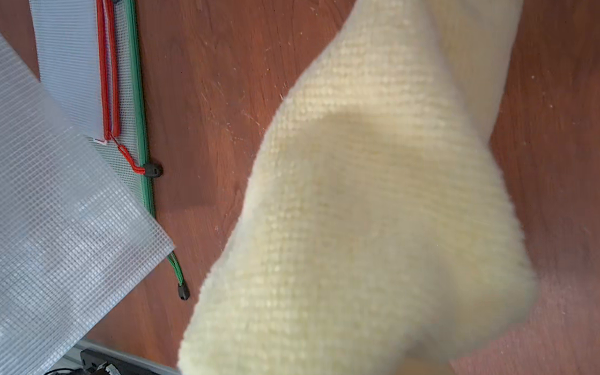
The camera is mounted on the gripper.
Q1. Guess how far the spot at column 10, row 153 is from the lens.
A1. Around 10.5 inches.

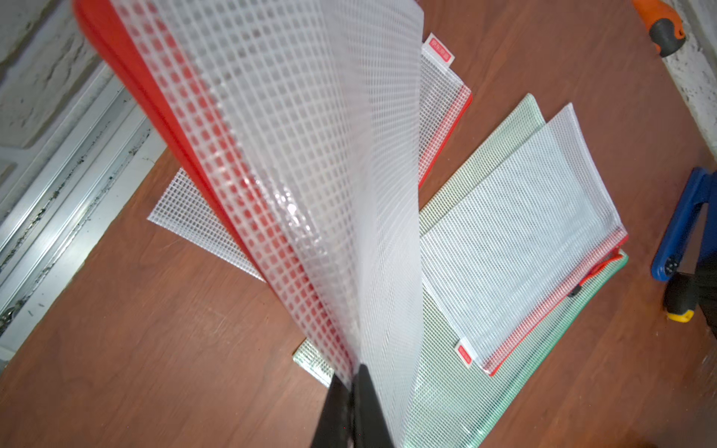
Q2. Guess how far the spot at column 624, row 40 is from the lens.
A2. Around 11.6 inches.

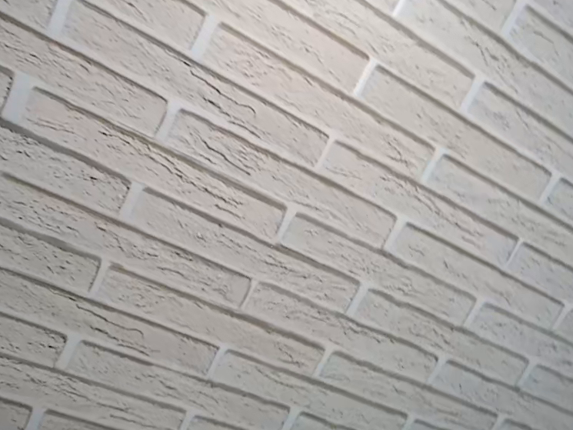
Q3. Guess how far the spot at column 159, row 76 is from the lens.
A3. Around 20.7 inches.

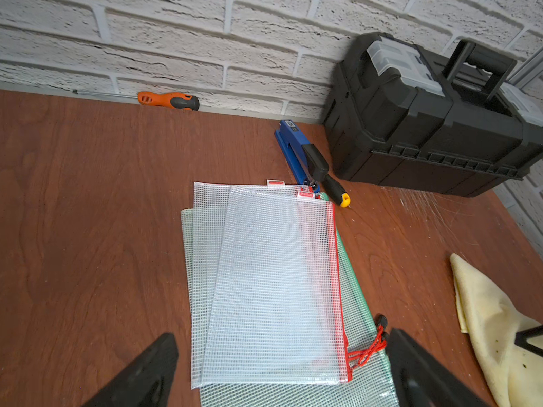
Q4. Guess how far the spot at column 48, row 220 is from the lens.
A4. Around 11.5 inches.

